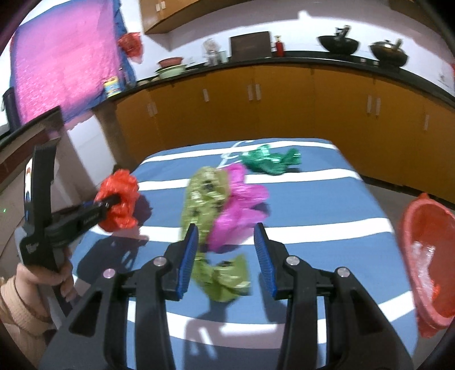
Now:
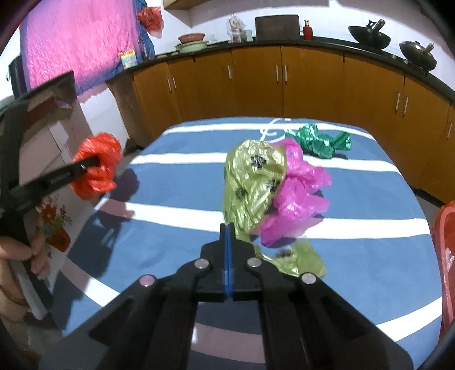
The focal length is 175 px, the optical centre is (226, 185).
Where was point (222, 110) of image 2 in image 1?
[202, 133]
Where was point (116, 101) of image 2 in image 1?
[102, 128]
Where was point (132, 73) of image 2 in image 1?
[114, 101]
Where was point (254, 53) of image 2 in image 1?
[228, 74]
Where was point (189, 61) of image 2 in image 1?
[168, 87]
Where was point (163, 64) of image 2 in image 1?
[144, 91]
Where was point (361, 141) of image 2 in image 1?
[316, 152]
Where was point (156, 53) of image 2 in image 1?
[138, 78]
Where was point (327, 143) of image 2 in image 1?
[277, 160]
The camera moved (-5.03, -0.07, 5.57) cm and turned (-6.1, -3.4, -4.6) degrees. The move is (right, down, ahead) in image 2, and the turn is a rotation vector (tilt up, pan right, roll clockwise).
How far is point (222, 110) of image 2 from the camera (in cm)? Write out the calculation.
Match in image 1: (202, 133)
Lens distortion: too large to triangulate
Depth by eye ≈ 137.2 cm
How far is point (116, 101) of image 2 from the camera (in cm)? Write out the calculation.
Match in image 1: (102, 128)
Lens distortion: too large to triangulate
Depth by eye ≈ 127.3 cm
